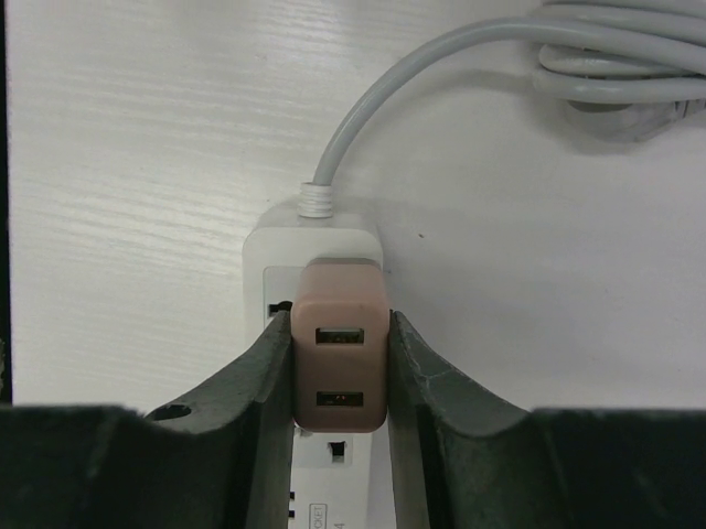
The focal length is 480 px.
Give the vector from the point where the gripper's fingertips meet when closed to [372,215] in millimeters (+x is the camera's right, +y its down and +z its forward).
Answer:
(12, -38, 50)

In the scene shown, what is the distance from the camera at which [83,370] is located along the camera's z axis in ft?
0.696

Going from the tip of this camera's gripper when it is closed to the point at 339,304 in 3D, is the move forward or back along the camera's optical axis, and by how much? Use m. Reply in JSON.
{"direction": "back", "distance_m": 0.029}

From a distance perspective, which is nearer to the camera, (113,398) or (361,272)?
(361,272)

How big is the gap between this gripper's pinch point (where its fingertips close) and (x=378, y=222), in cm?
6.3

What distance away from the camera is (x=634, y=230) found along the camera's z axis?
0.204 meters

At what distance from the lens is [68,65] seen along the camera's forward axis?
0.598ft

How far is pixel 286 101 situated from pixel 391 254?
2.95 inches

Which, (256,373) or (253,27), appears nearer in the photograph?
(256,373)

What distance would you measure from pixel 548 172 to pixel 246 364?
15.5 cm

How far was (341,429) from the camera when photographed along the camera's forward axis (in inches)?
5.03

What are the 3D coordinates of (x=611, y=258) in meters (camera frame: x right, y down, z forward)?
(0.112, -0.003, 0.207)

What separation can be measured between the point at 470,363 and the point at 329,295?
118 millimetres

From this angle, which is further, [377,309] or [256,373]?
[377,309]

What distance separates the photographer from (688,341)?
0.713 feet

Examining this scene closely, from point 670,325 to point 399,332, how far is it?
162 millimetres

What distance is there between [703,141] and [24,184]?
279 mm

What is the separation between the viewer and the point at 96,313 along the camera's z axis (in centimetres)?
20.6

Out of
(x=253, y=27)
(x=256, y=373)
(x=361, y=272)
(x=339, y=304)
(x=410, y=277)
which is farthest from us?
(x=410, y=277)

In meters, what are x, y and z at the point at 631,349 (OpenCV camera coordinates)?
(0.127, 0.039, 0.218)

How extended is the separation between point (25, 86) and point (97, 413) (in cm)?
20.2

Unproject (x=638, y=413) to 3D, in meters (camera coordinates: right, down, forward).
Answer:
(0.021, 0.011, 0.035)

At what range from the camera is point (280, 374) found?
9.4 centimetres

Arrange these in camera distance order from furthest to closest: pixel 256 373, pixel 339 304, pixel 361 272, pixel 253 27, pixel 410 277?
pixel 410 277 → pixel 253 27 → pixel 361 272 → pixel 339 304 → pixel 256 373

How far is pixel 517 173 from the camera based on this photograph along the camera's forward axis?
0.197 m

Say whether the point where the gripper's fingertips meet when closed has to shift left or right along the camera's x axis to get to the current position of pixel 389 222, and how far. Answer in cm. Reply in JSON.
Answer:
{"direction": "right", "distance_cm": 1.9}

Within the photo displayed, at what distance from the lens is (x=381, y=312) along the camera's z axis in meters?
0.121
